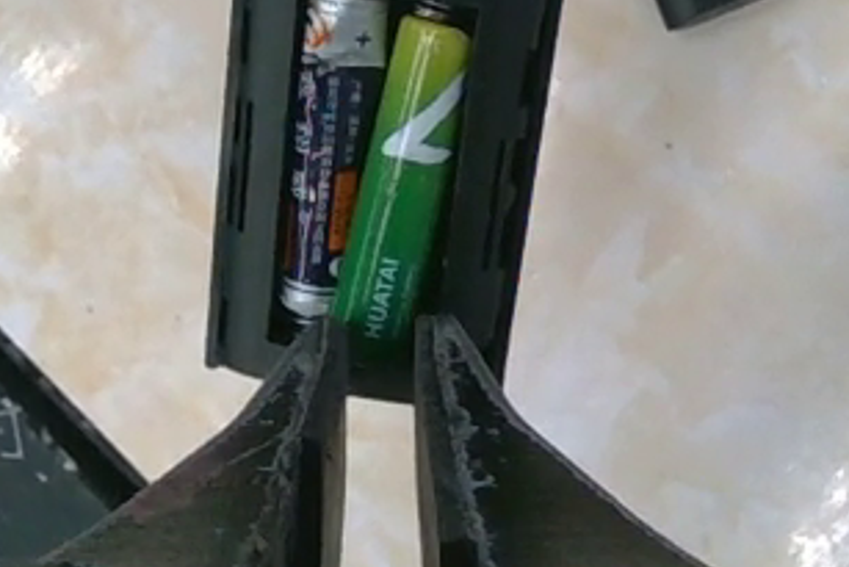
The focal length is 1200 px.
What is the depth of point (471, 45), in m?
0.138
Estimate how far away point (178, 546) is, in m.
0.079
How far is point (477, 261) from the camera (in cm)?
14.3
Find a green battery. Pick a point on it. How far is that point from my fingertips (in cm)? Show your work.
Where the fingertips would meet: at (380, 339), depth ≈ 14.9 cm
Green battery: at (416, 131), depth ≈ 13.8 cm
Forward = object depth - fingertip depth = 13.8 - 14.9 = -1.1 cm
Right of the fingertips ≈ 0.4 cm
Down from the fingertips ≈ -2.5 cm
Straight-line distance = sqrt(forward^2 + right^2 + down^2) = sqrt((-1.1)^2 + 0.4^2 + (-2.5)^2) = 2.8 cm
